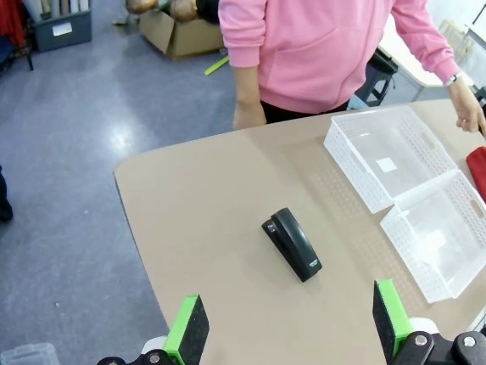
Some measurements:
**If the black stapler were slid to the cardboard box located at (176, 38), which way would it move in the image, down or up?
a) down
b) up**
b

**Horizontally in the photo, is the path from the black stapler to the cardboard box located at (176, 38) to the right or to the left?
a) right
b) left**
b

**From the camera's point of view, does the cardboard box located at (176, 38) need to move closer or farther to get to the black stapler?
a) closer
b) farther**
a

